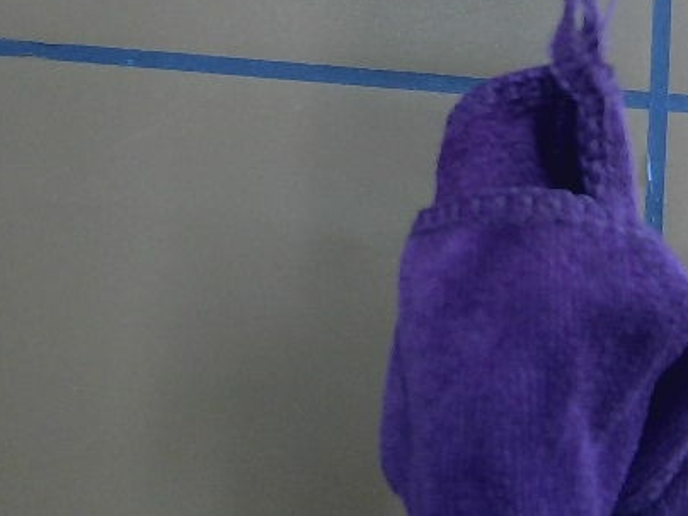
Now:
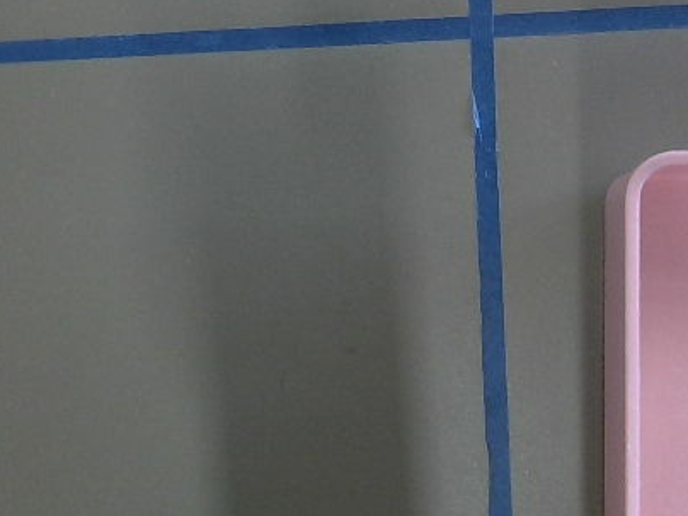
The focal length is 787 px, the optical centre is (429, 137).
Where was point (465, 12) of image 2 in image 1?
[646, 88]
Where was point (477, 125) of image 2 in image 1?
[650, 178]
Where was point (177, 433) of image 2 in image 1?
[363, 414]
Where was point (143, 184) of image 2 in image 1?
[363, 192]
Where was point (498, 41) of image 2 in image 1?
[671, 114]
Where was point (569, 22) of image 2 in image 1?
out of view
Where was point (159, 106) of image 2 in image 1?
[385, 129]
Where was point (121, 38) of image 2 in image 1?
[362, 70]
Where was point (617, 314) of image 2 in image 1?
out of view
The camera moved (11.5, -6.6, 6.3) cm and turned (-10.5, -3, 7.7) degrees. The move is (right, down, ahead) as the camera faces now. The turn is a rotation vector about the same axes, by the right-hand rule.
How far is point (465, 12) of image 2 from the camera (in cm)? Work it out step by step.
Match in image 1: (646, 88)
Lens distortion: small
Without the rotation = (646, 88) rotated by (10.5, 3, -7.7) degrees = (680, -95)
Disparity in x = 680 - 465 = 215 px
Pixels from centre = 680 - 429 = 251 px
Depth = (focal length * move right - pixels from centre * move ahead) / disparity = (787 * 11.5 - 251 * 6.3) / 215 = (9050.5 - 1581.3) / 215 = 7469.2 / 215 = 34.7 cm
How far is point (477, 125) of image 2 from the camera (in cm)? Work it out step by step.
Match in image 1: (650, 178)
Lens distortion: small
Without the rotation = (650, 178) rotated by (10.5, 3, -7.7) degrees = (692, -1)
Disparity in x = 692 - 477 = 215 px
Pixels from centre = 692 - 429 = 263 px
Depth = (focal length * move right - pixels from centre * move ahead) / disparity = (787 * 11.5 - 263 * 6.3) / 215 = (9050.5 - 1656.9) / 215 = 7393.6 / 215 = 34.4 cm
